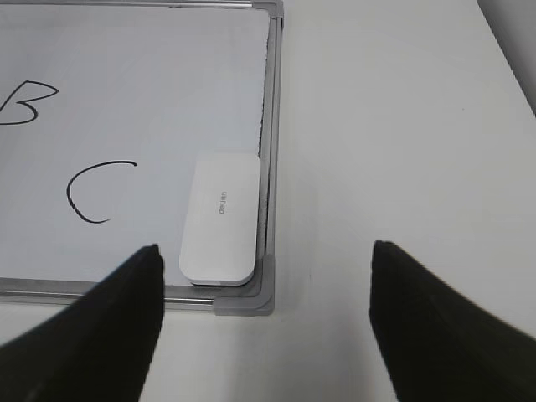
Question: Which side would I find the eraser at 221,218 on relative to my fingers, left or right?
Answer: Left

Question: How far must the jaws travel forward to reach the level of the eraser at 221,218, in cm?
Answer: Approx. 22.6cm

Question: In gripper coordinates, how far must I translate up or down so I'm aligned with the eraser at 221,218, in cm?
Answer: Down by 10.6cm

